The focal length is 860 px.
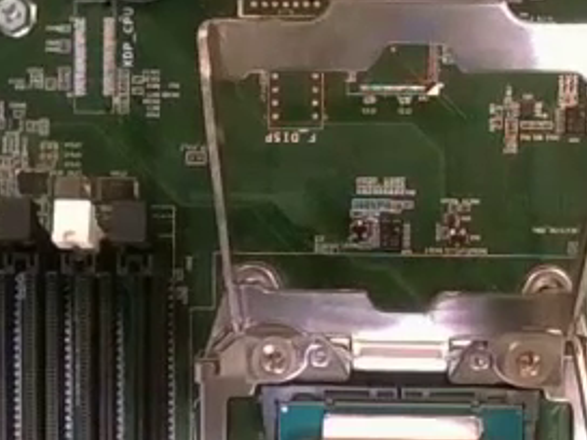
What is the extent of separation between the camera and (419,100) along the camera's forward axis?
15.9 centimetres

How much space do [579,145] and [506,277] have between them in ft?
0.092

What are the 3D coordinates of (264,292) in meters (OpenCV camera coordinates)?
(-0.005, 0.014, 0.160)

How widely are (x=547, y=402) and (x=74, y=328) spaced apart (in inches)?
3.53

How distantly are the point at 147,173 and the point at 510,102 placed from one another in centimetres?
6.9

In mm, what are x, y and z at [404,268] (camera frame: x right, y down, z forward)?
(21, 9, 159)

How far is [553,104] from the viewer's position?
157mm

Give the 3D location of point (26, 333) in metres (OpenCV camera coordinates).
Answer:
(-0.050, 0.022, 0.162)

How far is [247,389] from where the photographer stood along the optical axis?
16.0 cm

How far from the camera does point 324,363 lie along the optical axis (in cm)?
15.9

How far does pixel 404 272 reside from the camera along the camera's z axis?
15.9cm

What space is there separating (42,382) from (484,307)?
85 mm

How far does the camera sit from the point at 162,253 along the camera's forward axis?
0.163 m

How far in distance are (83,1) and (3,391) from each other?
0.076 metres

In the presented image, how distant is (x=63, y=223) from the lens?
0.482 ft

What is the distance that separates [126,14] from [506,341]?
0.309ft

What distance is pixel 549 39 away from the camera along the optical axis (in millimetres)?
156

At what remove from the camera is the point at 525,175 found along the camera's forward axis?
15.8cm
